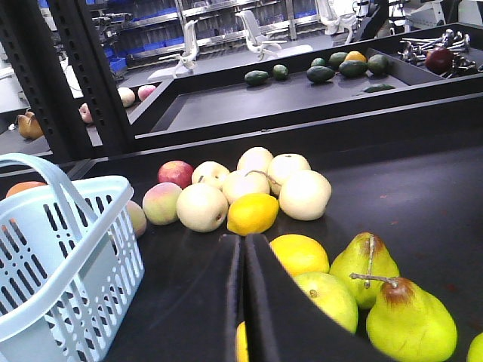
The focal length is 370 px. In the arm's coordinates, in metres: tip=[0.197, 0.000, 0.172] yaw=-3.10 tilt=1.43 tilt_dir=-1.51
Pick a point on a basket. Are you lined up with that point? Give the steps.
Basket: pixel (72, 269)
Where the gripper would land if lowered vertically: below the image
Error right in the image: about -0.182 m
Error up in the image: about 0.178 m
Image right, in the arm's axes = (cos(yaw), sin(yaw)) = (cos(-3.10), sin(-3.10)) = (-0.999, -0.042)
Image up, in the arm's axes = (-sin(yaw), cos(yaw)) = (0.042, -0.999)
Move = error right * image right + error up * image up = -0.182 * (-0.999, -0.042) + 0.178 * (0.042, -0.999) = (0.189, -0.170) m
Target = tip + move = (0.197, 0.000) + (0.189, -0.170) = (0.386, -0.170) m
Length of the move = sqrt(0.189^2 + (-0.170)^2) = 0.254 m
Lined up (within 0.02 m)? 0.254 >= 0.02, so no
